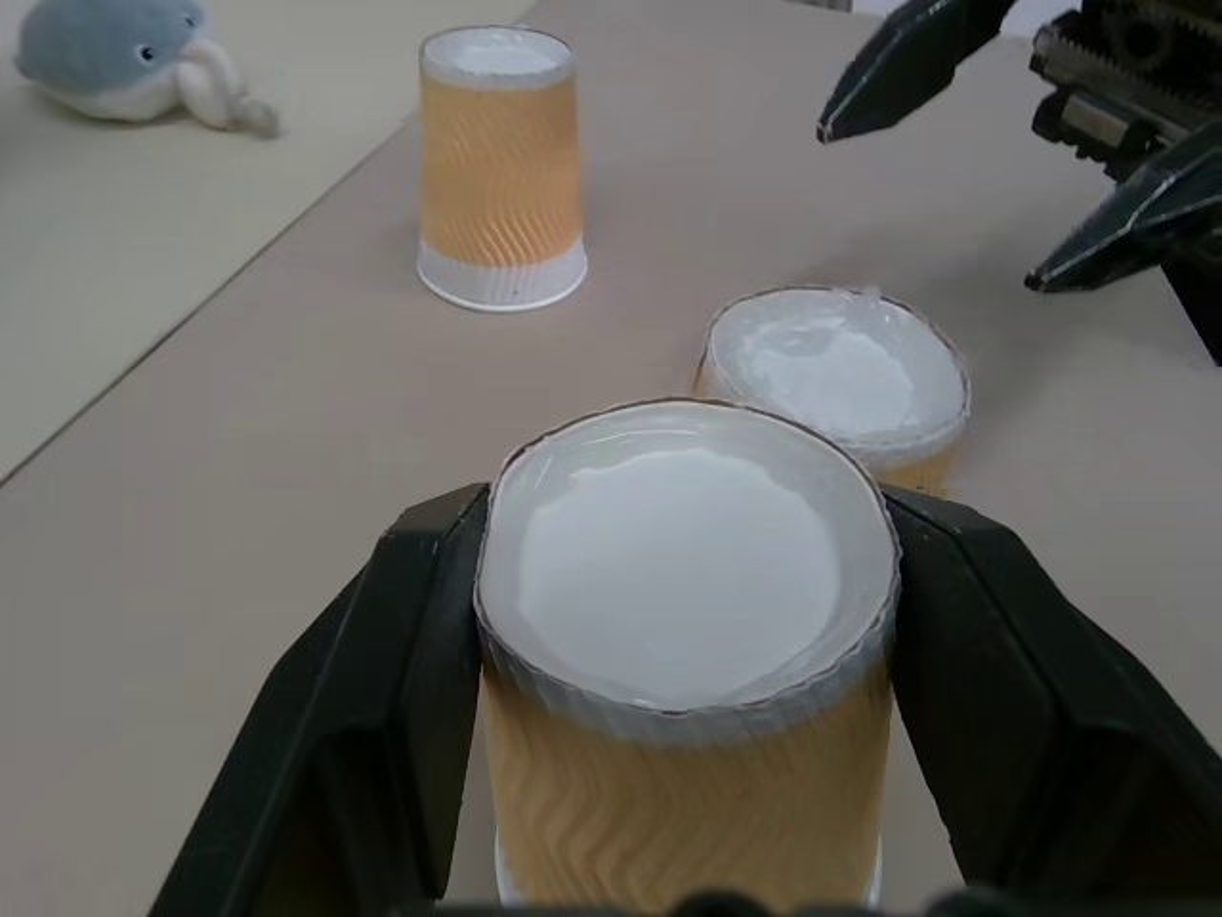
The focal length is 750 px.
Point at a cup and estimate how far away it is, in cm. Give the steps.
Position in the image: (503, 249)
Opposite edges: (422, 169), (579, 169)
Span in the image = 579 - 422 = 157 px
Real span: about 5.9 cm
Distance from the camera = focal length * real span / span in the image = 750 * 5.9 / 157 = 28.2 cm
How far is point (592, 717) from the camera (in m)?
0.077
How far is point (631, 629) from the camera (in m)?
0.083
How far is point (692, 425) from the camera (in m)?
0.108
